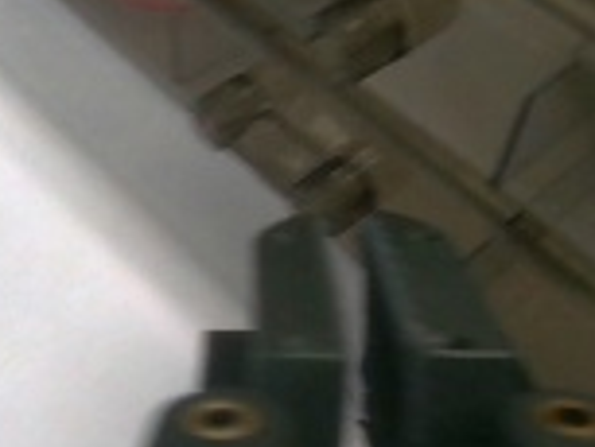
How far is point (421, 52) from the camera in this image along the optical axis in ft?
0.366

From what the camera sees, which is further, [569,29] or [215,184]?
[215,184]

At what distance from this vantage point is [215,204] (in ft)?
0.518

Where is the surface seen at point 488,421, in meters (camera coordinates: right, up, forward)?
(0.016, -0.017, 0.074)

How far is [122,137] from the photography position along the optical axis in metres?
0.166

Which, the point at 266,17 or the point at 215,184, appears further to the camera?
the point at 215,184

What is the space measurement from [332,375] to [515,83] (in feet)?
0.154

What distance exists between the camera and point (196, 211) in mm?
157

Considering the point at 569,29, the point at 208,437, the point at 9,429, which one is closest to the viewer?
the point at 208,437

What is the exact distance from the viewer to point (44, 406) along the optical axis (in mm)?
133

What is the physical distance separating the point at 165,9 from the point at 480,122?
0.233ft

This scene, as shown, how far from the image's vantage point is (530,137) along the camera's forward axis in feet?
0.347

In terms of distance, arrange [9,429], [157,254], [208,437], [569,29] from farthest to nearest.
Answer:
[157,254] > [9,429] > [569,29] > [208,437]

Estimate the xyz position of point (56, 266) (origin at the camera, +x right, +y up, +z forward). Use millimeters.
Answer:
(-43, -8, 148)

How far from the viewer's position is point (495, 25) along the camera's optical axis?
100 mm

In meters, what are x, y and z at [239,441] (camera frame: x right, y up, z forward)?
(-0.005, -0.017, 0.066)

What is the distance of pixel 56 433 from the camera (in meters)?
0.130

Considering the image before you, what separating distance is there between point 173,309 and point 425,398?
77 millimetres

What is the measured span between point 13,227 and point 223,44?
51 millimetres

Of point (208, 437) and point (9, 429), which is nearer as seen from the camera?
point (208, 437)

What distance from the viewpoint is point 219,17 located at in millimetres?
144

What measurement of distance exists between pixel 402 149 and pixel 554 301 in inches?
1.08
